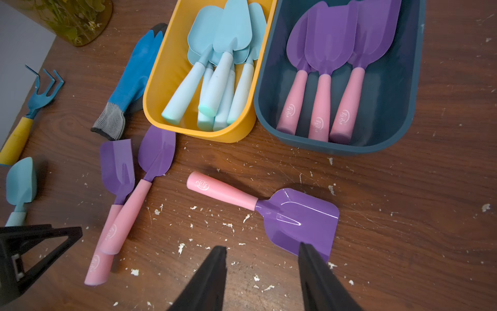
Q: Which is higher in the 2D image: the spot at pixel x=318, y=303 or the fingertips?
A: The fingertips are higher in the 2D image.
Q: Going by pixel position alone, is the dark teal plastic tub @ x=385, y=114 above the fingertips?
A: Yes.
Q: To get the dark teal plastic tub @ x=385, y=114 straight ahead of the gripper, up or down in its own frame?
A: It's up.
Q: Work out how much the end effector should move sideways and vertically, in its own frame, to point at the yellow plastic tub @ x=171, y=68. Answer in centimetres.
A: Move 14.0 cm to the left and 8.1 cm up.
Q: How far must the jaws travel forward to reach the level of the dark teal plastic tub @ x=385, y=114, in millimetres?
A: Roughly 160 mm ahead of the tips.
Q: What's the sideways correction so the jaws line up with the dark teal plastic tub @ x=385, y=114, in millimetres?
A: Best guess: 163 mm to the right.
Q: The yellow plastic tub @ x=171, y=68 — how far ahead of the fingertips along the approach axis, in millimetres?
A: It's 247 mm.
